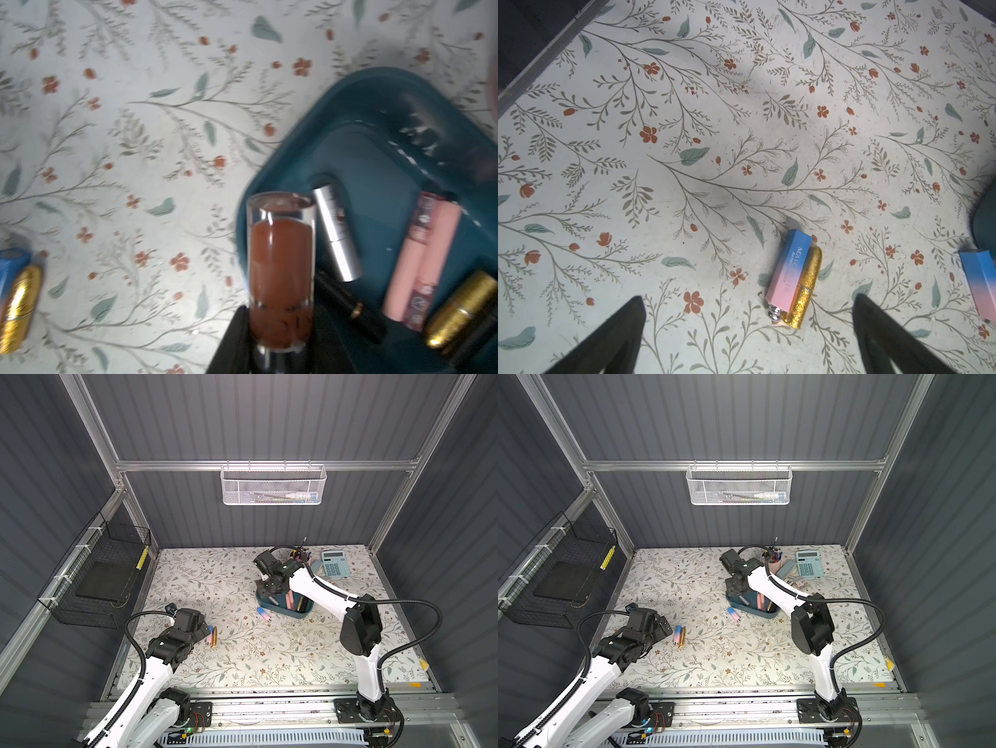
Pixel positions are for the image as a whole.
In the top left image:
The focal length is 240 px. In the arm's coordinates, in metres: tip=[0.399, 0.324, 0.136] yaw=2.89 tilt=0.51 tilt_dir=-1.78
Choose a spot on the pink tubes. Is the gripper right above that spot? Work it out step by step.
Pink tubes: at (426, 262)
Going straight down, the gripper lands at: (286, 321)
Offset right in the picture ≈ 0.114 m
Offset up in the picture ≈ -0.004 m
Picture right, in the arm's axes = (cos(yaw), sin(yaw)) = (cos(2.89), sin(2.89)) = (-0.969, 0.249)
Picture up, in the arm's axes = (-sin(yaw), cos(yaw)) = (-0.249, -0.969)
Move = offset right × picture right + offset up × picture up = 0.114 × (-0.969, 0.249) + (-0.004) × (-0.249, -0.969) = (-0.109, 0.032) m
Goal = tip + move = (0.399, 0.324) + (-0.109, 0.032) = (0.290, 0.356) m
Length of the move = √((-0.109)² + 0.032²) = 0.114 m
Lined up (within 0.02 m)? 0.114 ≥ 0.02, so no
